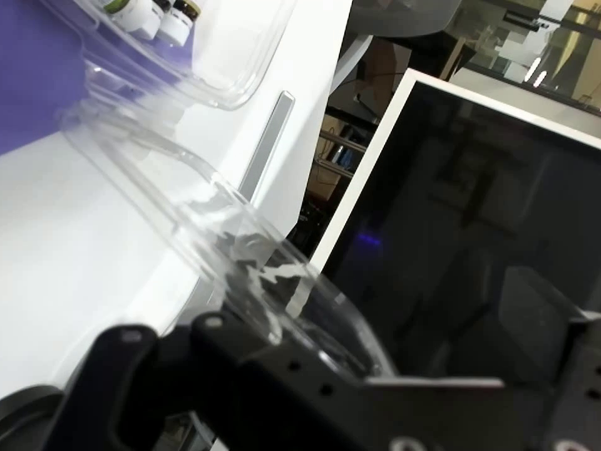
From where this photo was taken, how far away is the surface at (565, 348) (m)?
0.126 m

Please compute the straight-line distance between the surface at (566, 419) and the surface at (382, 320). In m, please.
0.400 m

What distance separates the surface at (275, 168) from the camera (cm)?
56.7 cm

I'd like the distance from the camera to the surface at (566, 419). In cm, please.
7.6 cm

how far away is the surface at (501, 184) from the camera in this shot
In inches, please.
20.0 in

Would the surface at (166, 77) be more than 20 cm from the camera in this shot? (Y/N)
Y

